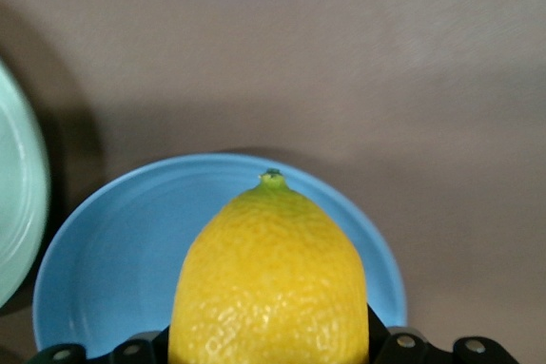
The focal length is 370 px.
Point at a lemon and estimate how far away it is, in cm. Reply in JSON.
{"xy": [271, 290], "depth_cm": 9.5}
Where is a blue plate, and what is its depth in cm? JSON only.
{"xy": [96, 270], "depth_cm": 19.6}
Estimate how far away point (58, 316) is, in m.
0.194
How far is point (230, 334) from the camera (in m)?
0.092
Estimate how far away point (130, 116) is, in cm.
19.5
